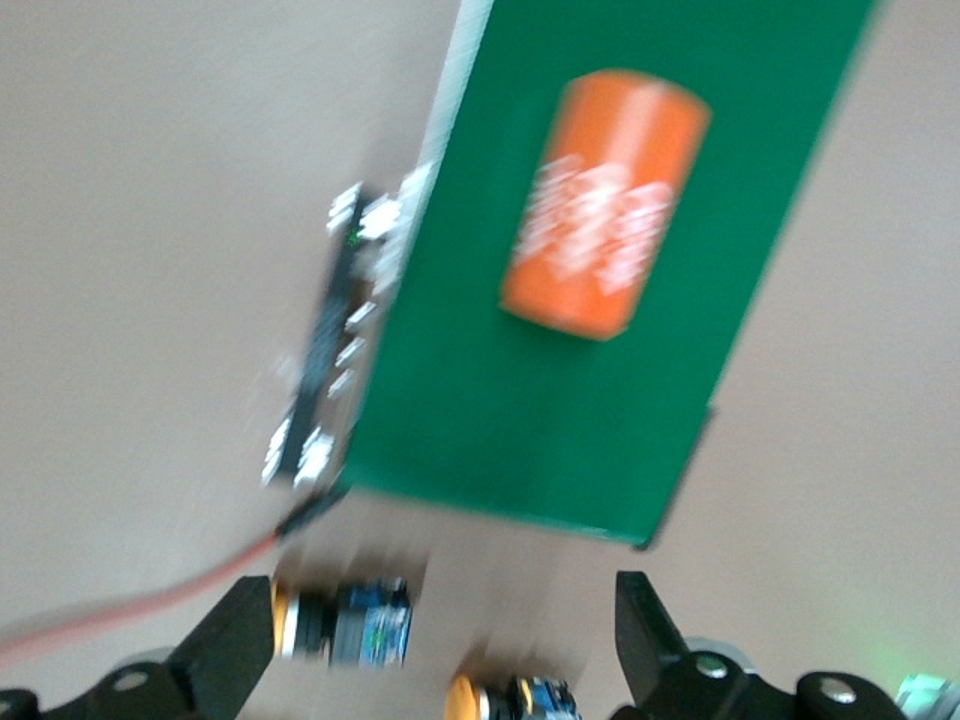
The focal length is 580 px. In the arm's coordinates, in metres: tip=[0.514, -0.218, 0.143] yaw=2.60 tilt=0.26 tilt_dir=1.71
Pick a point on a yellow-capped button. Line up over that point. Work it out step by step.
Yellow-capped button: at (348, 623)
Going straight down, the gripper lands at: (425, 456)
Error right in the picture ≈ -0.044 m
Error up in the picture ≈ -0.109 m
Picture right, in the arm's axes = (cos(yaw), sin(yaw)) = (cos(2.60), sin(2.60)) = (-0.857, 0.516)
Picture up, in the arm's axes = (-sin(yaw), cos(yaw)) = (-0.516, -0.857)
Move = error right × picture right + error up × picture up = -0.044 × (-0.857, 0.516) + (-0.109) × (-0.516, -0.857) = (0.094, 0.071) m
New position = tip + move = (0.514, -0.218) + (0.094, 0.071) = (0.608, -0.147) m
Distance to move = √(0.094² + 0.071²) = 0.118 m
Lined up before the move (within 0.02 m)? 0.118 ≥ 0.02, so no
